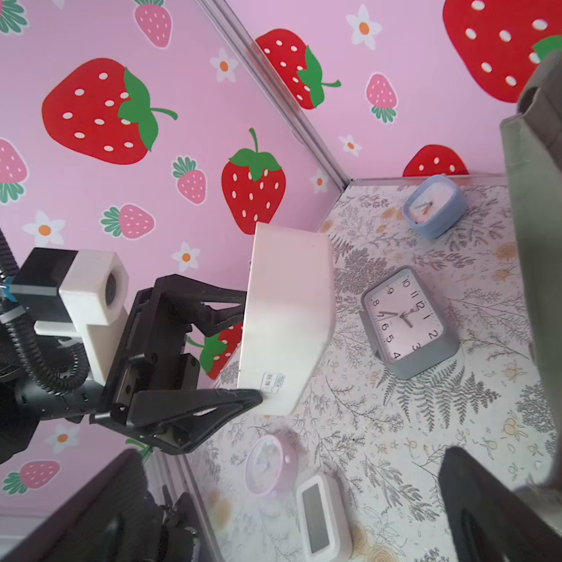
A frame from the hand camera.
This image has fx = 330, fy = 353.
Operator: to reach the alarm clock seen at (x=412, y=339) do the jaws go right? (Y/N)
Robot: Y
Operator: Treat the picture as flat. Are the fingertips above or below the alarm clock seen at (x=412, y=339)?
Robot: below
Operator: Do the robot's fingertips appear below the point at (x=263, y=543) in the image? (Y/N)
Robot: N
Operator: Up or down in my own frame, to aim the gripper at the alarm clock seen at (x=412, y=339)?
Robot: down
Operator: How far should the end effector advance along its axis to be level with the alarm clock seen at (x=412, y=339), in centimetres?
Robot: ~31 cm
